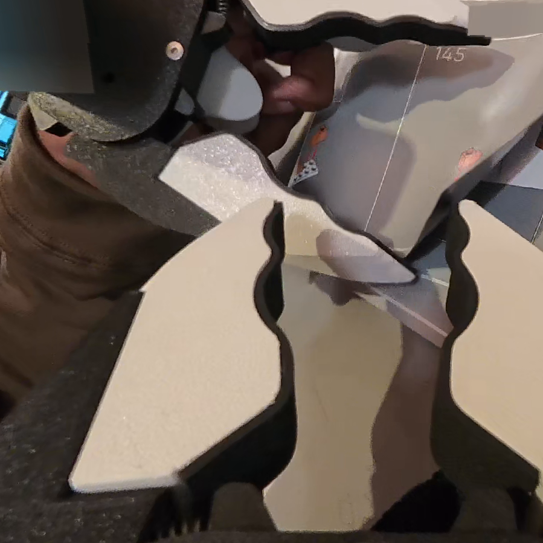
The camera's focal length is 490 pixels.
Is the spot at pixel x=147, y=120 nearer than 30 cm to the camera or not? yes
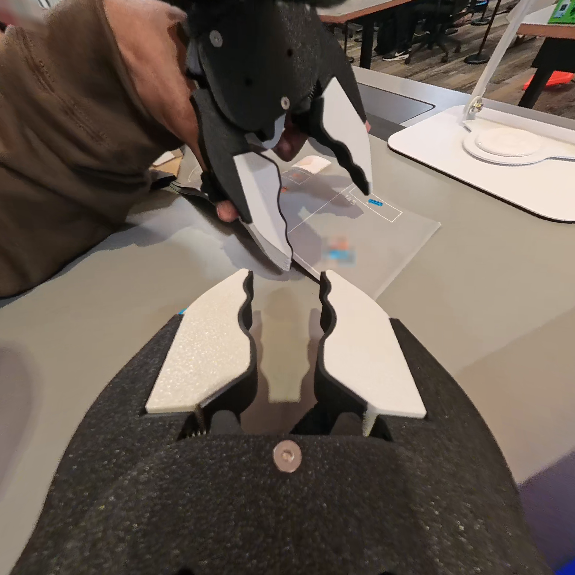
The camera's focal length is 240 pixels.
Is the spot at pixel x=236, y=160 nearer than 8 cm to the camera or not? no
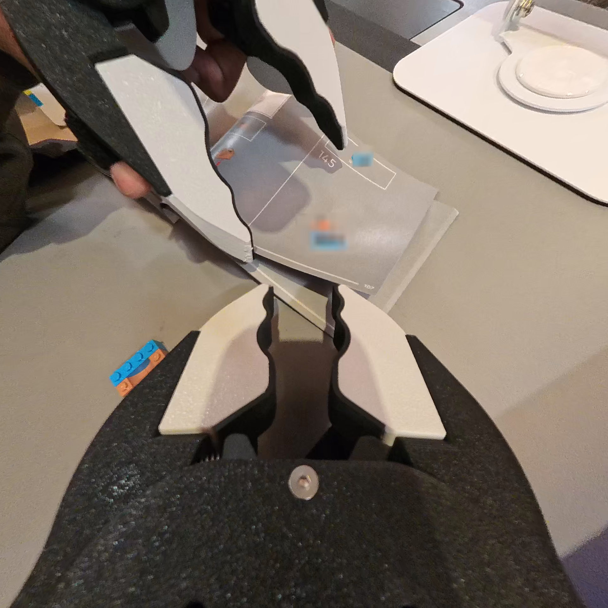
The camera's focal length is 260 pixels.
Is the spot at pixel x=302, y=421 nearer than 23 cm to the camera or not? yes
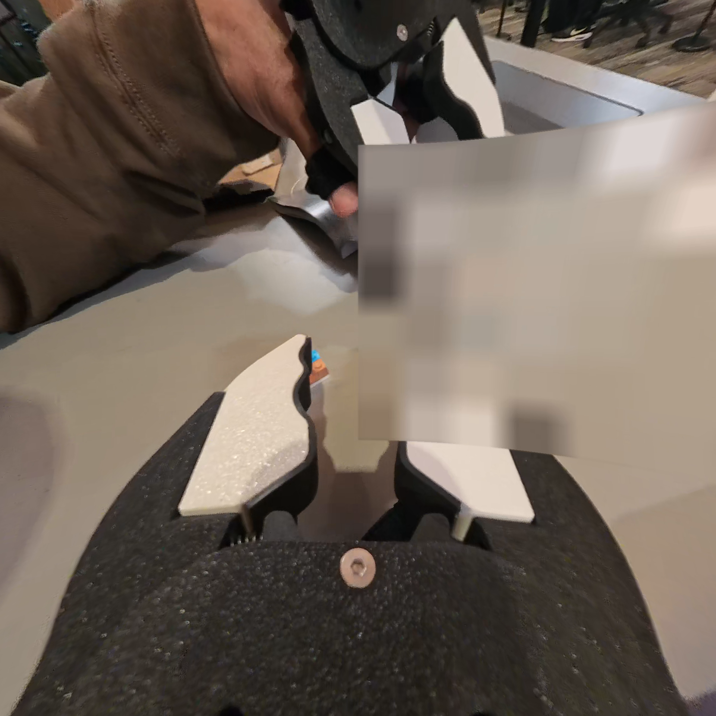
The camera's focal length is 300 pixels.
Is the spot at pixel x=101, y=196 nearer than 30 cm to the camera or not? yes
